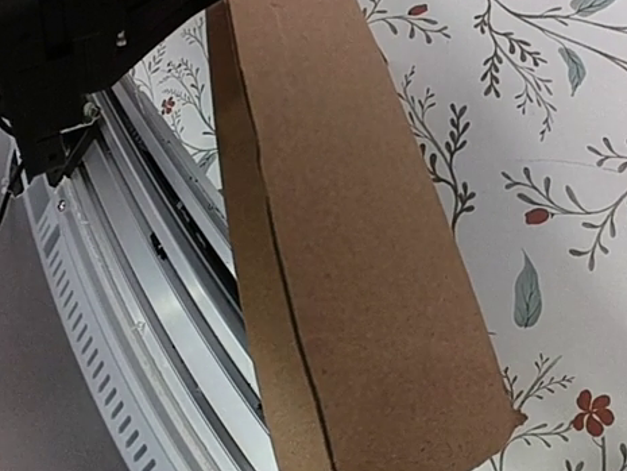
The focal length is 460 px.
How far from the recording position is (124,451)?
0.262 m

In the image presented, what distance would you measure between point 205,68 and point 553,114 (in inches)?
8.92

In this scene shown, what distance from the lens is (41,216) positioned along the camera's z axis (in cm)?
36.7

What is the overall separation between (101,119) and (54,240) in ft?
0.354

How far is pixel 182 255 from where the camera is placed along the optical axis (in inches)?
10.62

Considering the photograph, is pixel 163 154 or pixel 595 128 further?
pixel 163 154

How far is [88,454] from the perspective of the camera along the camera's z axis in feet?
0.918

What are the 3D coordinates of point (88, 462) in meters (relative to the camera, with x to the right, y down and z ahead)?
(-0.166, 0.162, 0.279)

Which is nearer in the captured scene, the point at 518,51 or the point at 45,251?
the point at 518,51

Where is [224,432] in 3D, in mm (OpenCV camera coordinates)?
(-50, 106, 231)

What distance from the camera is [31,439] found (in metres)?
0.321

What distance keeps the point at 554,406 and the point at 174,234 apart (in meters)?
0.228

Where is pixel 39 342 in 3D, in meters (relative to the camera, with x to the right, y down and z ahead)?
(-0.230, 0.089, 0.332)

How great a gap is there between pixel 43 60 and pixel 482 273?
17.5 cm

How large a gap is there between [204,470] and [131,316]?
0.108 metres

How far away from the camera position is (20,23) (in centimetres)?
8.0

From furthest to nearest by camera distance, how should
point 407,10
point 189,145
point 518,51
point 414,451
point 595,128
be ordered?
point 189,145
point 407,10
point 518,51
point 595,128
point 414,451

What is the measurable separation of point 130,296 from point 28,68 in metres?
0.216

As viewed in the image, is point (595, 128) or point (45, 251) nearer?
point (595, 128)

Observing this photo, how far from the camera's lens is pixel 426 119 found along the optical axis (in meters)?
0.213

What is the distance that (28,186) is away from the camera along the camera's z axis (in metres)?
0.400

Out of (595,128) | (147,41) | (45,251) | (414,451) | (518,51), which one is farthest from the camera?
(45,251)

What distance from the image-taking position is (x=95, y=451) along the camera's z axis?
0.277 m
